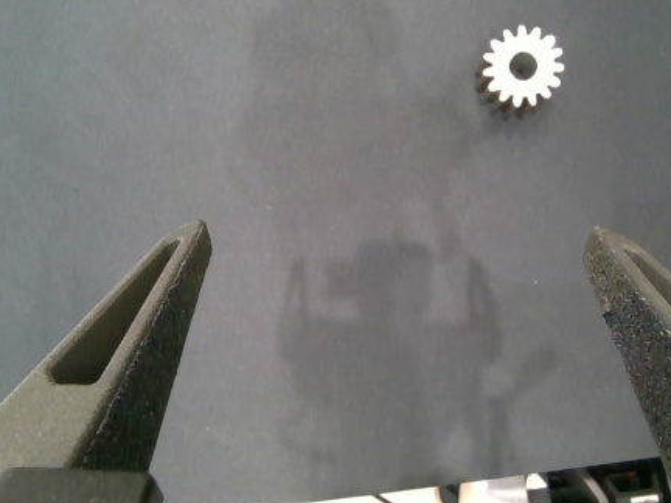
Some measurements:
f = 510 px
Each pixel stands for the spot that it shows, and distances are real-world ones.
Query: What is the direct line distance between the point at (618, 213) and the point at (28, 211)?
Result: 35.3 cm
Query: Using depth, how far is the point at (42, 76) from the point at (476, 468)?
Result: 35.3 cm
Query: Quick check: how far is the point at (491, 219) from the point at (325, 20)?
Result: 15.2 cm
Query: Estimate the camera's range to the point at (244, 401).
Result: 31.0 cm
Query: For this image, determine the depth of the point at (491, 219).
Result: 29.1 cm
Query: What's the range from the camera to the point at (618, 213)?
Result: 28.4 cm
